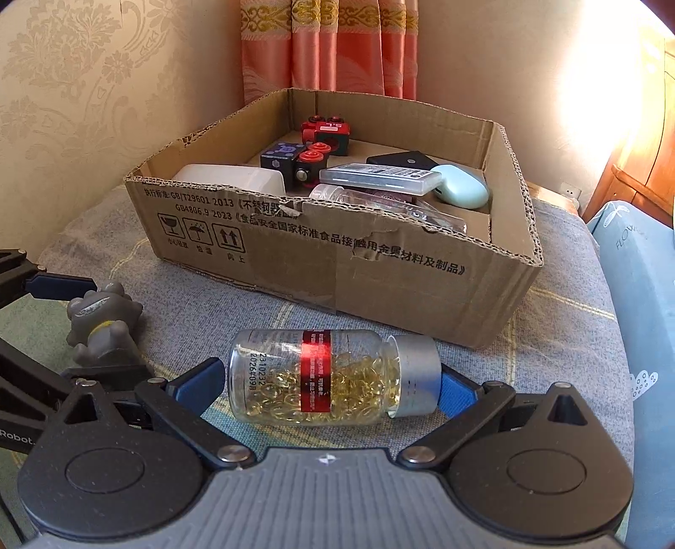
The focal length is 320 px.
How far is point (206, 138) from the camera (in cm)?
23.1
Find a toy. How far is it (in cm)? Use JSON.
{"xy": [460, 189], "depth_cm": 23.1}
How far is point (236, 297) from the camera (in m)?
0.20
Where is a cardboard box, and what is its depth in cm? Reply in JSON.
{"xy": [399, 271], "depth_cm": 14.7}
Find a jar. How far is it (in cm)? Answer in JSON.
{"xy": [308, 378], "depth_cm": 11.2}
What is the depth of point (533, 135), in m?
0.76
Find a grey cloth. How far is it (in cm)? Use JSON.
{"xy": [563, 334], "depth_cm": 18.2}
